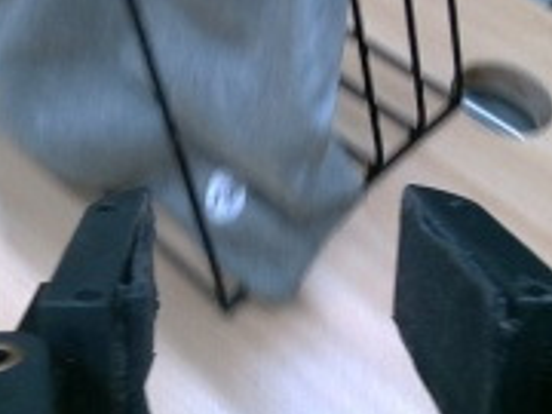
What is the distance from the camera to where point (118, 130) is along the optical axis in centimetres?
22.7

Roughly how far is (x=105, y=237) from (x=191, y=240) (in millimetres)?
171

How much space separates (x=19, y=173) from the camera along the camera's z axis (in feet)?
0.865

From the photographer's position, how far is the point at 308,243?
22.8 cm

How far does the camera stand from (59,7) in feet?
0.682

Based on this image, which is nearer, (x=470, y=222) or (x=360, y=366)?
(x=470, y=222)

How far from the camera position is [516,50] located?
1.165 feet

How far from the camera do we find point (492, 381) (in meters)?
0.076

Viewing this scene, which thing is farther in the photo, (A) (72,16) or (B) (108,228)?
(A) (72,16)

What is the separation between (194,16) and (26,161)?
11.1cm

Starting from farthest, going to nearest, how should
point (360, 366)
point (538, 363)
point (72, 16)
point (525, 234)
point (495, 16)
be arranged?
point (495, 16) → point (525, 234) → point (360, 366) → point (72, 16) → point (538, 363)

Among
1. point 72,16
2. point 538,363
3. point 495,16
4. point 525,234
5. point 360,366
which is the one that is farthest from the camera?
point 495,16

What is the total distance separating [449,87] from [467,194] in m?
0.067

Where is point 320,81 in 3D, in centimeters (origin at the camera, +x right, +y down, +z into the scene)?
(1.2, -3.6, 19.1)

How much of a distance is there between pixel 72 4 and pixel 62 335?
16.5 cm

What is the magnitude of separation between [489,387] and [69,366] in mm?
46

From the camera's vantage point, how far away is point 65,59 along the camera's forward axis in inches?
8.61

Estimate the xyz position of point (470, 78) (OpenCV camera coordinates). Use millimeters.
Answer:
(98, -66, 348)

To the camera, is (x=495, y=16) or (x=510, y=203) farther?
(x=495, y=16)

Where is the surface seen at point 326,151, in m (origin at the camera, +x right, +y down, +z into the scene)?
(0.015, -0.017, 0.201)

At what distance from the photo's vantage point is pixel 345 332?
0.243 m

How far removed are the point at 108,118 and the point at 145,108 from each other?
14 mm

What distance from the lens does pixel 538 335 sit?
0.074m
